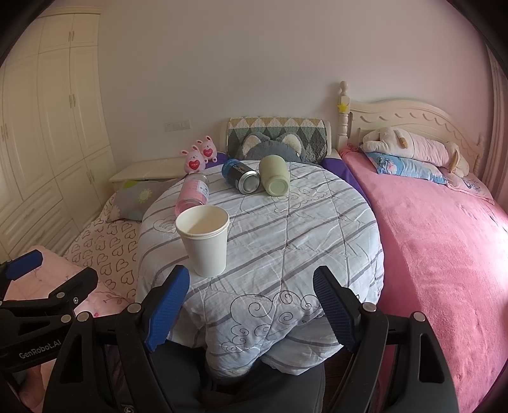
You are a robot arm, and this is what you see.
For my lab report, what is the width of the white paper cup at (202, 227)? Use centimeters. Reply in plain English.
Just about 6.1 cm.
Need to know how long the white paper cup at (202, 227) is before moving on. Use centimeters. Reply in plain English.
10.5 cm, roughly.
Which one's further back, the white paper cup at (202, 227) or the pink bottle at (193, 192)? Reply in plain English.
Farther: the pink bottle
